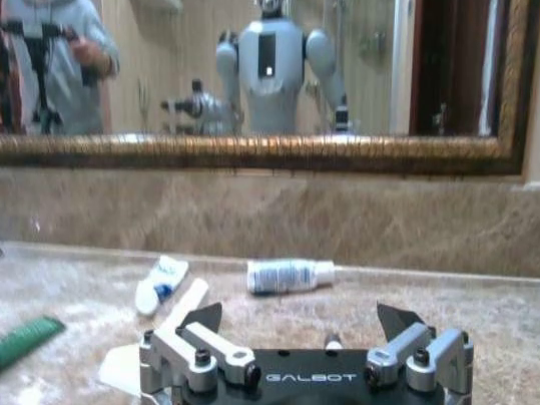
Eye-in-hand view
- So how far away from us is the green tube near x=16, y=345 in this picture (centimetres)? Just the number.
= 39.7
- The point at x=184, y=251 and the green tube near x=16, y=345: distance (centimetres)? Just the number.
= 29.3
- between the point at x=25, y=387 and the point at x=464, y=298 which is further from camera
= point at x=464, y=298
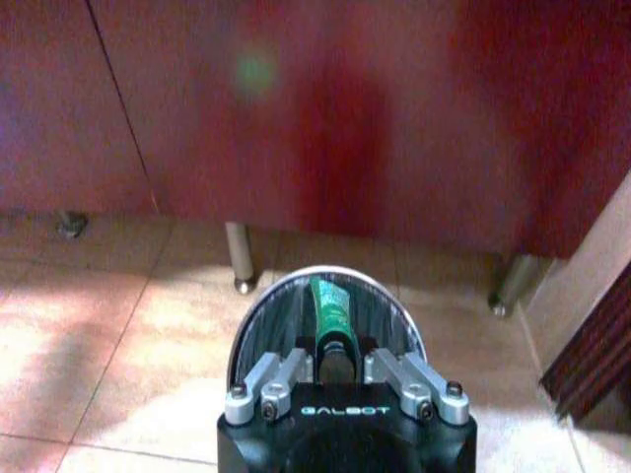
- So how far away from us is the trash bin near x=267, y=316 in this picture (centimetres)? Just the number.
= 38.0
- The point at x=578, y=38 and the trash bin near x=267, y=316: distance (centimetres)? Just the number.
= 42.5
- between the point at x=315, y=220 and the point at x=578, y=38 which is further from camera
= point at x=315, y=220
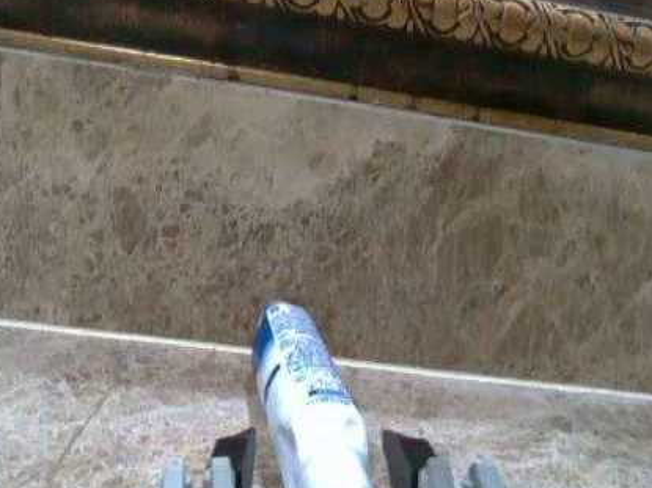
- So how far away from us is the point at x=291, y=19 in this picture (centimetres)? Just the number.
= 27.8
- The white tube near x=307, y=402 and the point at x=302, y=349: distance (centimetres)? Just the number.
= 3.4
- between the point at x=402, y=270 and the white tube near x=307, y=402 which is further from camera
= point at x=402, y=270
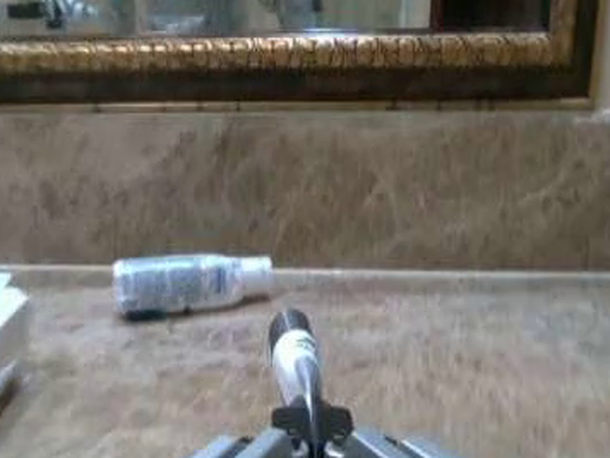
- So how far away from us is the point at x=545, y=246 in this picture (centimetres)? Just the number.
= 56.3
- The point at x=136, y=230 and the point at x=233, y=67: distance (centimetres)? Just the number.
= 16.5
